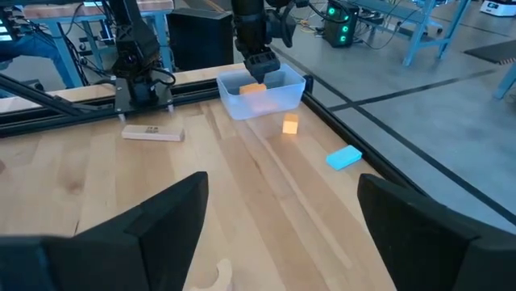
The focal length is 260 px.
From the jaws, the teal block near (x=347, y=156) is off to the right as seen in the photo.
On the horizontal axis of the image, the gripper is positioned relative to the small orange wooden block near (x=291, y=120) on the left.
